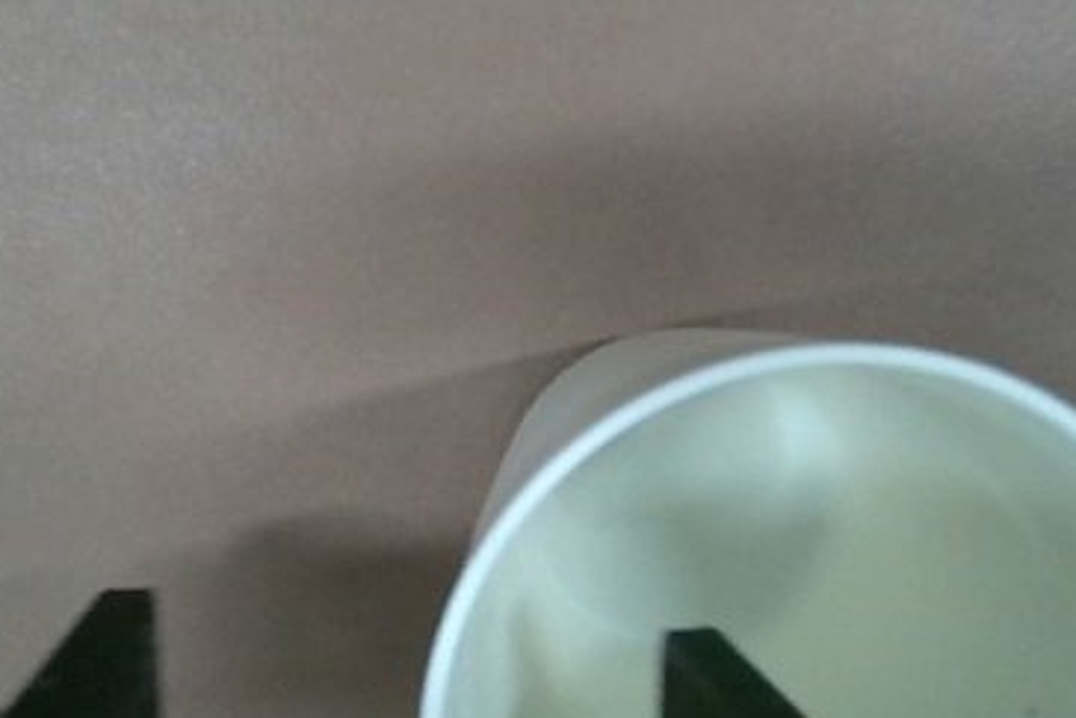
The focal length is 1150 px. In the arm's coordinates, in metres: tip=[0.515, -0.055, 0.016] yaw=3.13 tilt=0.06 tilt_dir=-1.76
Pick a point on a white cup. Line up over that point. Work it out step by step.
White cup: at (832, 633)
Where the gripper would land: (421, 618)
Gap right in the image: about 0.065 m
Gap up in the image: about 0.000 m
Image right, in the arm's axes = (cos(yaw), sin(yaw)) = (cos(3.13), sin(3.13)) = (-1.000, 0.012)
Image up, in the arm's axes = (-sin(yaw), cos(yaw)) = (-0.012, -1.000)
Move = gap right * image right + gap up * image up = 0.065 * (-1.000, 0.012) + 0.000 * (-0.012, -1.000) = (-0.065, 0.001) m
Goal = tip + move = (0.515, -0.055) + (-0.065, 0.001) = (0.450, -0.054) m
Distance to move = sqrt((-0.065)^2 + 0.001^2) = 0.065 m
Lined up before the move (within 0.02 m)? 0.065 >= 0.02, so no
